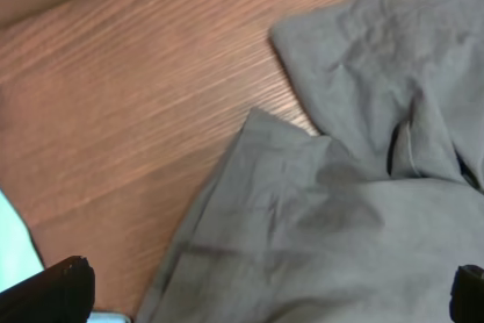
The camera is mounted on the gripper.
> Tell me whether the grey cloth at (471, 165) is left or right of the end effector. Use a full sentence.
To line up with the grey cloth at (471, 165), the gripper must shift right.
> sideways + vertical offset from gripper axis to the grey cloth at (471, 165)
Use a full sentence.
To line the gripper up with the grey cloth at (471, 165) in its own frame, it should move 163 mm to the right and 80 mm down.
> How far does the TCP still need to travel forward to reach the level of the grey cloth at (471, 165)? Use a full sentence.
Along the tool axis, the grey cloth at (471, 165) sits beyond the tool tip by 201 mm.
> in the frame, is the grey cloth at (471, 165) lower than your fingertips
No.
